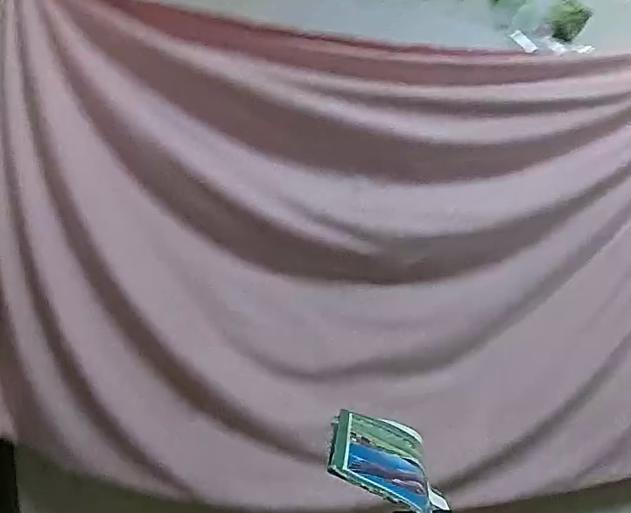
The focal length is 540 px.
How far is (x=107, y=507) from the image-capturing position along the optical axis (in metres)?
1.07

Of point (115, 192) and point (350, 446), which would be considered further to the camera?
point (115, 192)

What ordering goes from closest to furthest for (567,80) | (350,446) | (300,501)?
(350,446), (300,501), (567,80)

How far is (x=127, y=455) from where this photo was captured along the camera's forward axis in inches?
37.35

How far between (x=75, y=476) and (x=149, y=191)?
0.65 metres

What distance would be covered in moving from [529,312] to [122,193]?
2.749 feet

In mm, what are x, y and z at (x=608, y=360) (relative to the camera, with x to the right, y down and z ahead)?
(597, 193, 968)

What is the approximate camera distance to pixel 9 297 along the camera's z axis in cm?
95.2

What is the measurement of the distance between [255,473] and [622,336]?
2.603ft

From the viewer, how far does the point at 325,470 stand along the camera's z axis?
3.142 ft

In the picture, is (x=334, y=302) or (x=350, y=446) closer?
(x=350, y=446)

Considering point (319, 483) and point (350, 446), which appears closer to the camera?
point (350, 446)

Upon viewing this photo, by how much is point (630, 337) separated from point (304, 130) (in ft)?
2.57

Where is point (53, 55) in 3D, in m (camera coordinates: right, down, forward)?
(-0.569, -0.459, 1.009)

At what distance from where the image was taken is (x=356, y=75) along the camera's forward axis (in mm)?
1023

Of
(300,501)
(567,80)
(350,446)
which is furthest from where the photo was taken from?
(567,80)

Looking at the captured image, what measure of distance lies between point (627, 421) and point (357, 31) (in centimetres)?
101.0

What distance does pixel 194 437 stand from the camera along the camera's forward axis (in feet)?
3.14

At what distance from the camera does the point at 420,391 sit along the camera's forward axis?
39.09 inches

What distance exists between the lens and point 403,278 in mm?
1026

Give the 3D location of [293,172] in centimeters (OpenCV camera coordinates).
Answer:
(-4.5, -16.4, 103.2)

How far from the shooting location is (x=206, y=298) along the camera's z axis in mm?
1004

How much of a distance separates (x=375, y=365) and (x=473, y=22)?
0.77m
